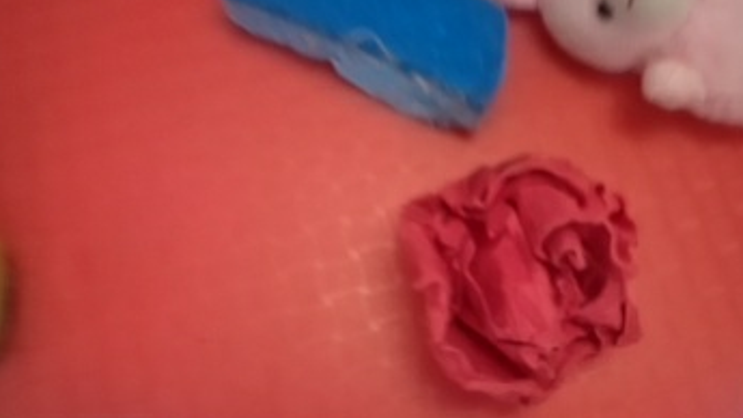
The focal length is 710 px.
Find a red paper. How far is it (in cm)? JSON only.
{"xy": [522, 248], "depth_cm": 12.0}
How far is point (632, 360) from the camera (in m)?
0.161
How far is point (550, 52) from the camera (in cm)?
17.6
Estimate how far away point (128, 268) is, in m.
0.150
